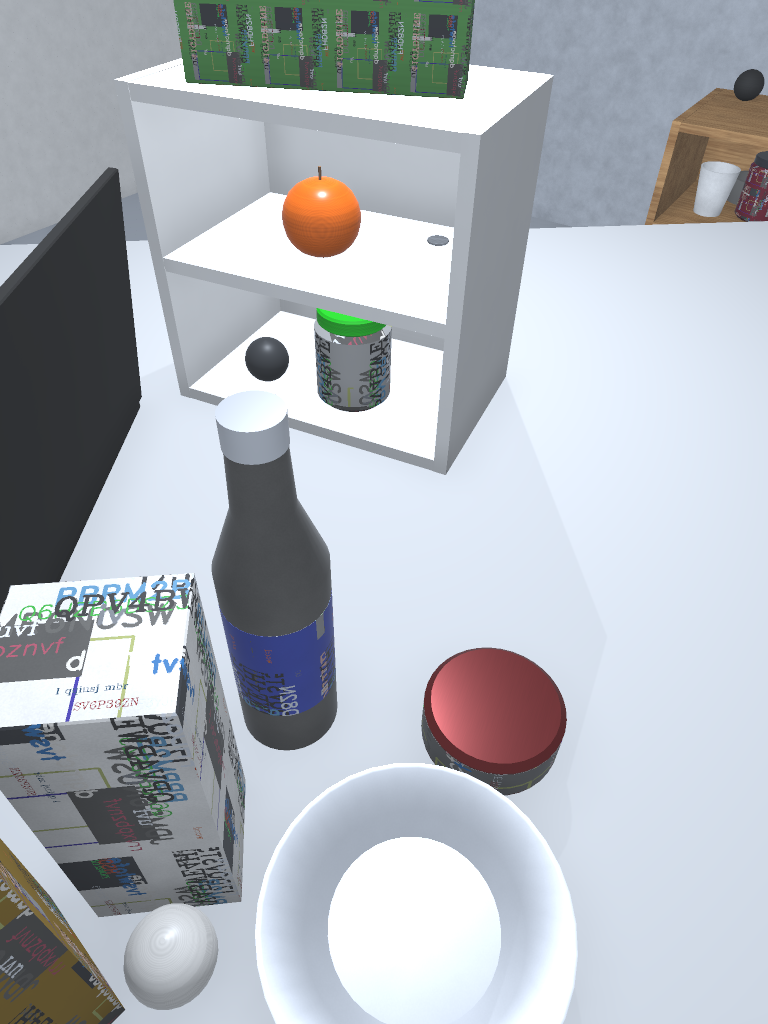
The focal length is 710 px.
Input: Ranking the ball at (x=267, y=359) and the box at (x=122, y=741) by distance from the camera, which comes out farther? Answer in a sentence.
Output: Given the ball at (x=267, y=359) and the box at (x=122, y=741), the farther one from the lens is the ball.
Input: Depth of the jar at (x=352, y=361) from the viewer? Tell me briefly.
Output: The depth of the jar at (x=352, y=361) is 627 mm.
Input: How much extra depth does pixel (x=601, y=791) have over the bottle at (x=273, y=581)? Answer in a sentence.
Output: Subtracting the depth of the bottle at (x=273, y=581) from that of pixel (x=601, y=791) gives 85 mm.
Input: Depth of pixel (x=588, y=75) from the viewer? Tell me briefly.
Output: The depth of pixel (x=588, y=75) is 3052 mm.
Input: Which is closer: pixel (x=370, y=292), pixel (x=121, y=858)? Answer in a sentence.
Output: For pixel (x=370, y=292) versus pixel (x=121, y=858), closer to the camera is pixel (x=121, y=858).
